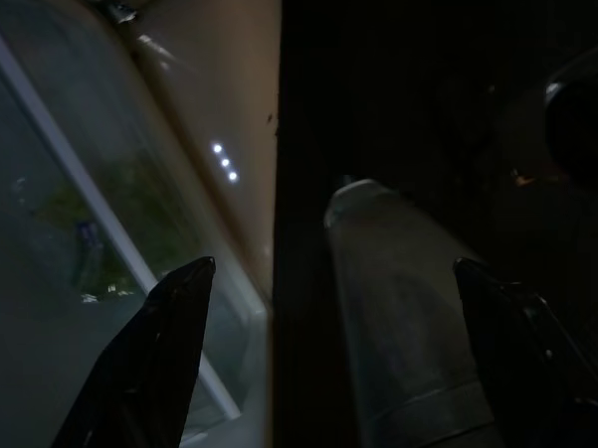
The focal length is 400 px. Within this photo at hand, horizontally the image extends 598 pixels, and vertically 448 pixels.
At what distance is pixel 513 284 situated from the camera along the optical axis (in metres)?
0.09

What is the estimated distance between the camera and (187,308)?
9.0cm

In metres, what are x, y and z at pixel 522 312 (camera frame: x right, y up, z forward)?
(0.044, -0.017, 0.077)

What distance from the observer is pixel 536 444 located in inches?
2.93

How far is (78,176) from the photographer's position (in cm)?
37.7

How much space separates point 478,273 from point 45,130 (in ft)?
1.27

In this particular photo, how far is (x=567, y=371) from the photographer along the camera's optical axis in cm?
6.7

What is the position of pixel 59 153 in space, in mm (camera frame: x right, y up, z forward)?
(-219, 64, 364)

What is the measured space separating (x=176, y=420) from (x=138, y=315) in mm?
23

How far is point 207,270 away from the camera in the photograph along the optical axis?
0.11 metres

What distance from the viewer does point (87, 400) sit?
66mm

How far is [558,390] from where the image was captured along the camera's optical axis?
66 millimetres

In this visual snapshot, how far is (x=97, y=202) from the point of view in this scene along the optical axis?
388 millimetres

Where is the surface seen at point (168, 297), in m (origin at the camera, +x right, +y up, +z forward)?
(-0.028, -0.016, 0.085)

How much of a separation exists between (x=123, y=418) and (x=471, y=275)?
80 millimetres

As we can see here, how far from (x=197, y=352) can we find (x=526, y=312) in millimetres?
75
